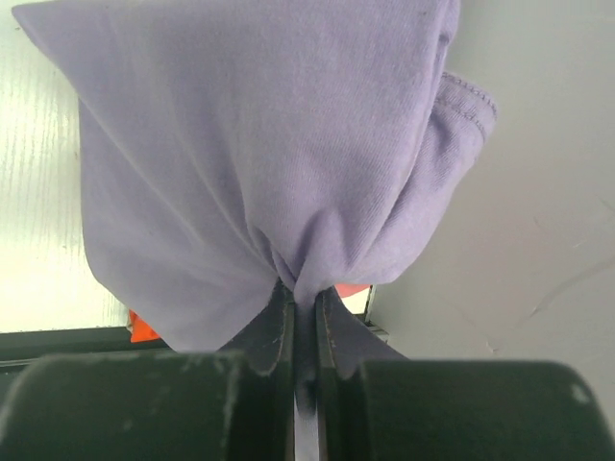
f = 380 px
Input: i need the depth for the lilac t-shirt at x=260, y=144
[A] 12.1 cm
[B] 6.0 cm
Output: A
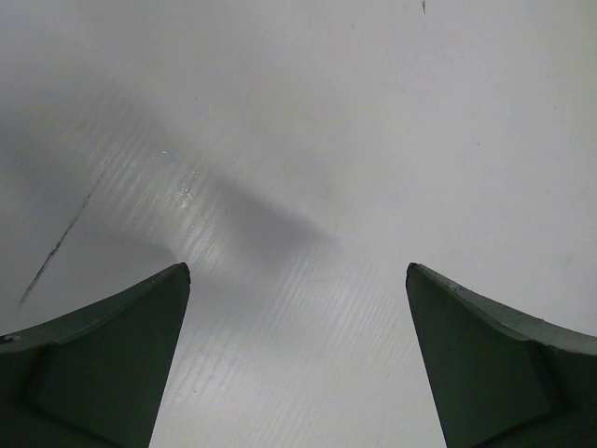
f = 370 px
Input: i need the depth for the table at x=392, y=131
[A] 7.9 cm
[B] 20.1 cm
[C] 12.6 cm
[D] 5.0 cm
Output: B
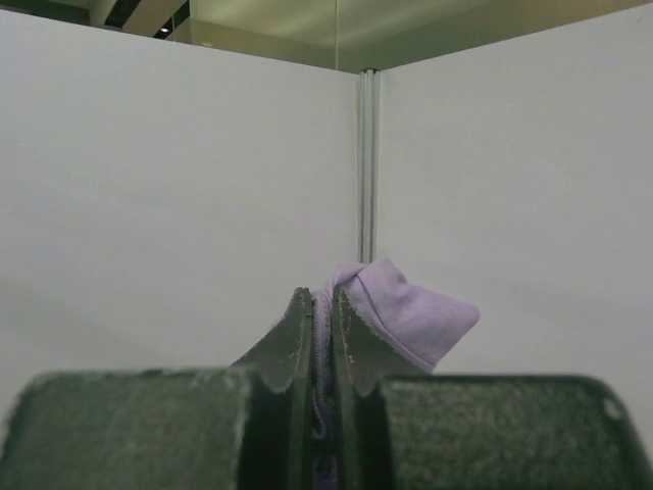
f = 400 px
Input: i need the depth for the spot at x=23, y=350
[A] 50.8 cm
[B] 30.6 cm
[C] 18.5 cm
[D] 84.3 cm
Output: A
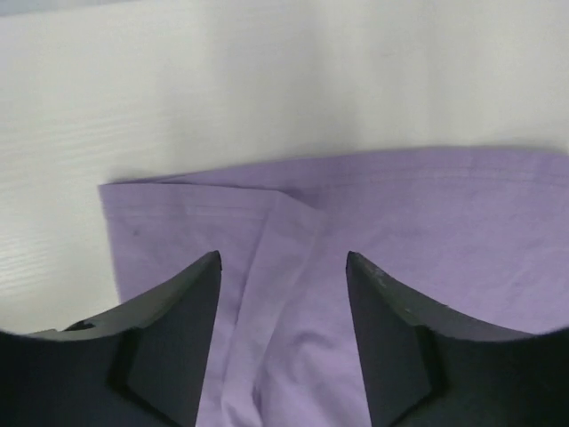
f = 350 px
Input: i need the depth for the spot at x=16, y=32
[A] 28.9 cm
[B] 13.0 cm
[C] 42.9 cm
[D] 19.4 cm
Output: D
